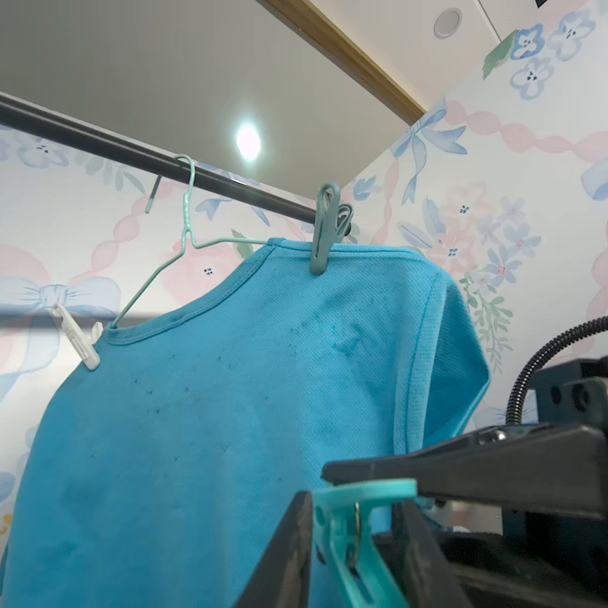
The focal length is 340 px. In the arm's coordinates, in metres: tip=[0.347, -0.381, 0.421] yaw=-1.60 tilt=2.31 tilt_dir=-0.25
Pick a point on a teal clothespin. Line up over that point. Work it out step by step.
Teal clothespin: at (337, 527)
Going straight down, the gripper lands at: (359, 531)
Offset right in the image: about -0.006 m
Offset up in the image: about -0.002 m
Image right, in the arm's axes = (cos(yaw), sin(yaw)) = (cos(-1.60), sin(-1.60)) = (-0.029, -1.000)
Image up, in the arm's axes = (-sin(yaw), cos(yaw)) = (1.000, -0.029)
Move = offset right * image right + offset up * image up = -0.006 * (-0.029, -1.000) + (-0.002) * (1.000, -0.029) = (-0.002, 0.006) m
Goal = tip + move = (0.347, -0.381) + (-0.002, 0.006) = (0.345, -0.375) m
Length of the move = sqrt((-0.002)^2 + 0.006^2) = 0.006 m
Lined up before the move (within 0.02 m)? 0.006 < 0.02, so yes
